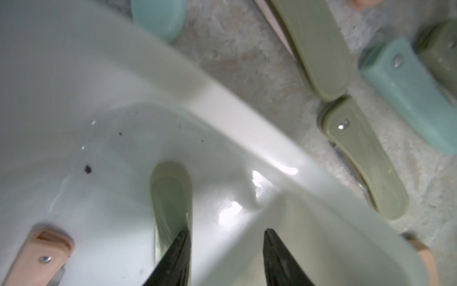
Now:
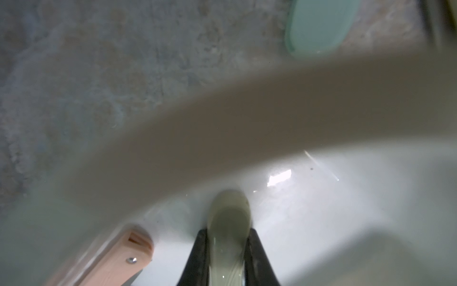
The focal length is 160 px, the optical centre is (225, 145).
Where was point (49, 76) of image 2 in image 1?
out of view
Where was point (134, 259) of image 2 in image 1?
[49, 258]
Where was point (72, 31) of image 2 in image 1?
out of view
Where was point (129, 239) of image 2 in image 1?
[38, 237]
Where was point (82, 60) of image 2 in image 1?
out of view
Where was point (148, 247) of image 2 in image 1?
[65, 244]
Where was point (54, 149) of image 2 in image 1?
out of view
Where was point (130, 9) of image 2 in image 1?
out of view
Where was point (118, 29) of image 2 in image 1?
out of view
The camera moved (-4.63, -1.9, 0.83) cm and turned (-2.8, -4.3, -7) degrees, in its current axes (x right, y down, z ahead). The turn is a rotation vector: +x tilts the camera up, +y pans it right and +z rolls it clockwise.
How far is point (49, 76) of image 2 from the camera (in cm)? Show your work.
In image 1: out of view, so can't triangulate
Depth by eye ≈ 6.8 cm
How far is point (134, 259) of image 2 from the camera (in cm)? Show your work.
In image 1: (49, 258)
Lens distortion: small, but non-square pixels can throw off triangulation
Depth by eye ≈ 9.2 cm
